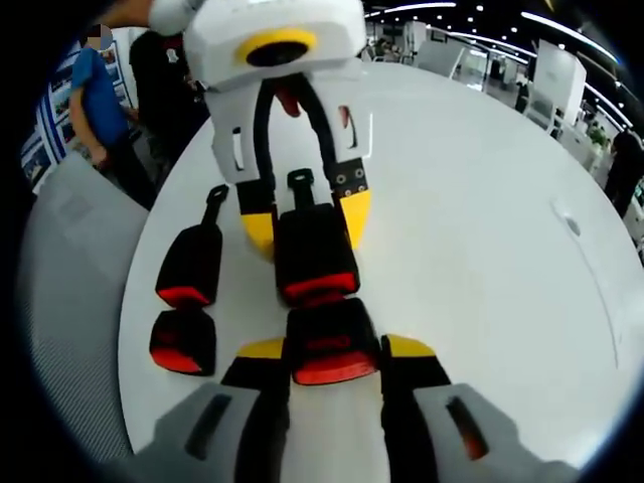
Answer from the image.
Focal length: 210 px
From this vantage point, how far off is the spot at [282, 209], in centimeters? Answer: 20.3 centimeters.
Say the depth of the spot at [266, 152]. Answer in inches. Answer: 4.8 inches.
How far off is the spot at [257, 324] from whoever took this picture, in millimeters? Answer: 138 millimeters.
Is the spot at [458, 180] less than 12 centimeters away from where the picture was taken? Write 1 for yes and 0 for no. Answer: 0
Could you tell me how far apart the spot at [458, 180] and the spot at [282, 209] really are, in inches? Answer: 8.1 inches.
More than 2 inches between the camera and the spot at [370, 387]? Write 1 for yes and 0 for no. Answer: 1
